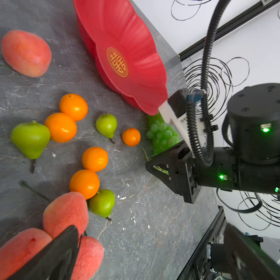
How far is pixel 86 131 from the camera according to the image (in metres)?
0.24

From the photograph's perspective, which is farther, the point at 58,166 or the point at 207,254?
the point at 207,254

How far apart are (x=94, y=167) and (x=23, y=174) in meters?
0.07

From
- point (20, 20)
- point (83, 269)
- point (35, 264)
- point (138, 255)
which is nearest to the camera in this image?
point (35, 264)

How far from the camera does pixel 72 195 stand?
16.3 cm

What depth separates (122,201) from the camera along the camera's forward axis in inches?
9.93

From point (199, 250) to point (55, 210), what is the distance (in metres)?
0.41

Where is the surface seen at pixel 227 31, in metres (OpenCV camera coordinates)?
(0.402, -0.462, 0.690)

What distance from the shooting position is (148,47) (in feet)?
1.31

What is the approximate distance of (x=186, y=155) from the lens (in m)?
0.22

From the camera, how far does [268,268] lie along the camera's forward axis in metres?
0.06

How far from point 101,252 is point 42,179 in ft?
0.32

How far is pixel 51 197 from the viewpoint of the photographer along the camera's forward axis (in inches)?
7.02

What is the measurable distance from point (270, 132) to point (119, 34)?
1.177 feet

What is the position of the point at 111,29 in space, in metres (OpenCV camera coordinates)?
(-0.060, -0.224, 0.349)

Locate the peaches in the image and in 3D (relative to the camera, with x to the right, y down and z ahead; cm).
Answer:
[65, 213], at (-6.7, 6.3, 14.8)

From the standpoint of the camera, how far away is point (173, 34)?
0.70 m

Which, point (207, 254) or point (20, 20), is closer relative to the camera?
point (20, 20)
